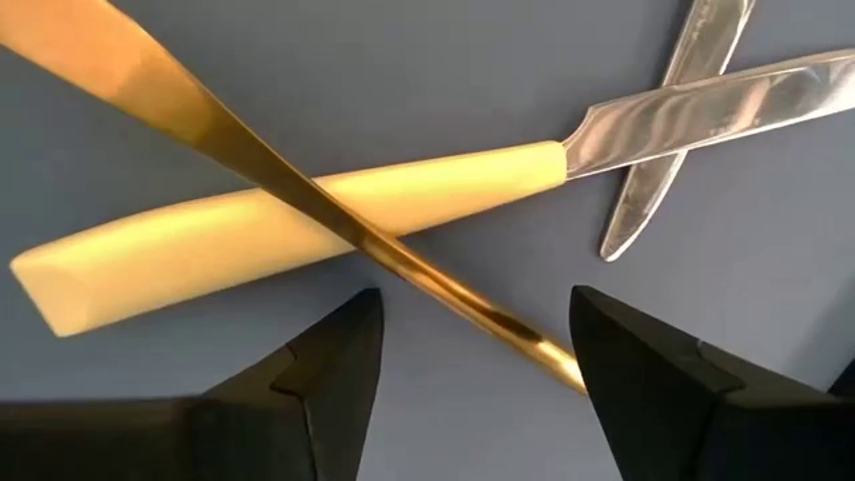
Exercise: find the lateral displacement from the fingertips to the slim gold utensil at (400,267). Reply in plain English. Something like 17 mm left.
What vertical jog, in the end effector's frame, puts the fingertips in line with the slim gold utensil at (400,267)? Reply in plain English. 16 mm up in the wrist view.
